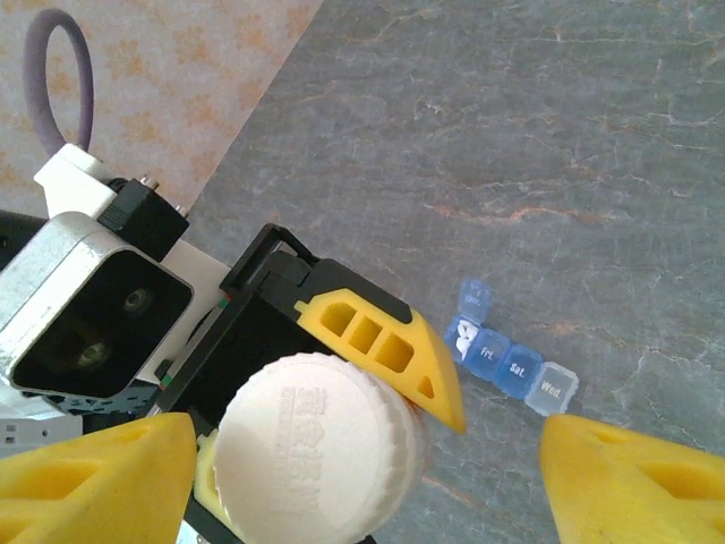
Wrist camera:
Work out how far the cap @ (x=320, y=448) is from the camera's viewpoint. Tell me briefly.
In this image, the depth of the cap @ (x=320, y=448) is roughly 9.7 centimeters.
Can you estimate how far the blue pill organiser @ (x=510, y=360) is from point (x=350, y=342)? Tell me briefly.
The actual distance between point (x=350, y=342) and the blue pill organiser @ (x=510, y=360) is close to 25.6 centimeters.
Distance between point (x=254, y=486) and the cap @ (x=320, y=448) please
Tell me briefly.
Between point (x=254, y=486) and the cap @ (x=320, y=448), the distance is 1.6 centimeters.
